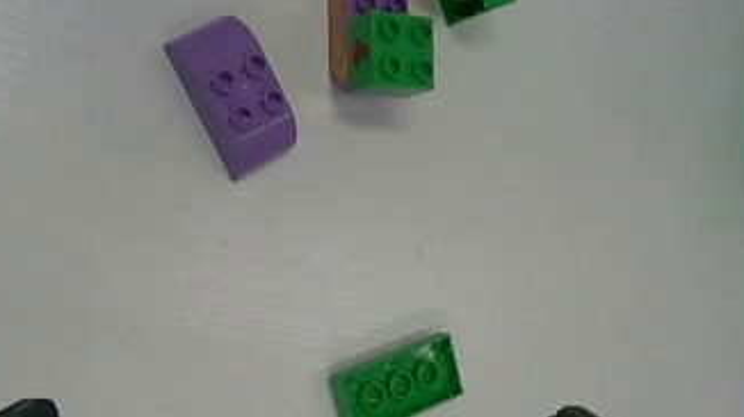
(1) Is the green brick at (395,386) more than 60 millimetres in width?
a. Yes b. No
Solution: b
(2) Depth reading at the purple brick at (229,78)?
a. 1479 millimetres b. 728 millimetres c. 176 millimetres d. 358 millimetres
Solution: d
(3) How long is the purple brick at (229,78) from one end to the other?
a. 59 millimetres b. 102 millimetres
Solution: a
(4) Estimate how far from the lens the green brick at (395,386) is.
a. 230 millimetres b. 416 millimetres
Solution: b
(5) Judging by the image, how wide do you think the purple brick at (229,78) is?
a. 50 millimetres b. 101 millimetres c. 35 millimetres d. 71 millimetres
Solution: c
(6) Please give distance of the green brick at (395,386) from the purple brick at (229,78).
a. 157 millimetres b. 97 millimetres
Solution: a
